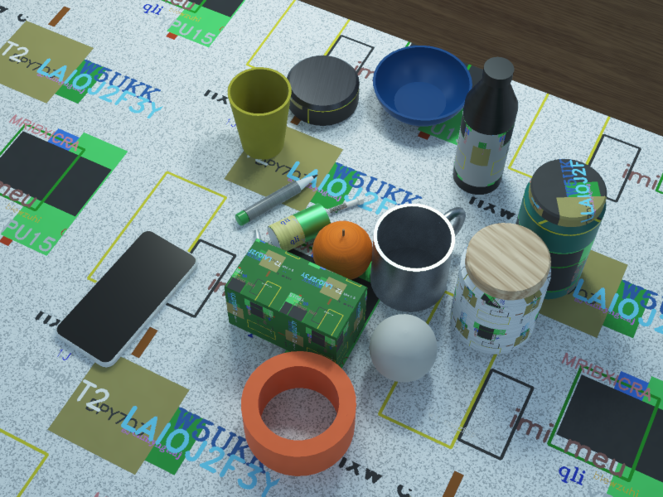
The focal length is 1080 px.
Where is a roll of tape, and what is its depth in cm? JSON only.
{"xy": [298, 377], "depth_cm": 105.4}
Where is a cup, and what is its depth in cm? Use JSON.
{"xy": [260, 98], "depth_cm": 121.8}
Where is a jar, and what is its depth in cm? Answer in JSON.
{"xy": [564, 217], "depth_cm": 101.0}
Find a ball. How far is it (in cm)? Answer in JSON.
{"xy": [403, 348], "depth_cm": 102.9}
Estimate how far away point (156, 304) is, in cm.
111.5
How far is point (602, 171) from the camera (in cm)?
122.5
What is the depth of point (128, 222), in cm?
118.1
